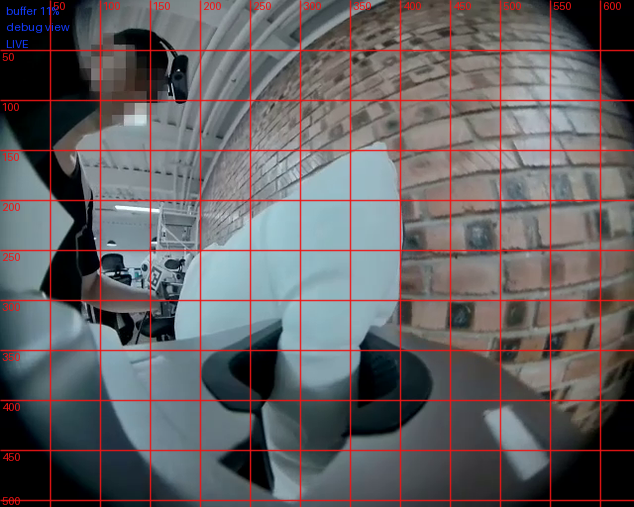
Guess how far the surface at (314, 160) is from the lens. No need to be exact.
15 inches
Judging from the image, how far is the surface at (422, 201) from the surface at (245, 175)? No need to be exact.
33 inches
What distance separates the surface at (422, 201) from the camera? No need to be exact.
8 inches
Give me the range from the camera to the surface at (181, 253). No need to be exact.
81 inches
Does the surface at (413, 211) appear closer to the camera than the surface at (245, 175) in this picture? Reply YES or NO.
YES
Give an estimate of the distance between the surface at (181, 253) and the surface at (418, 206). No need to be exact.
122 inches
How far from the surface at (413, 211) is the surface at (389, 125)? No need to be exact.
8 inches
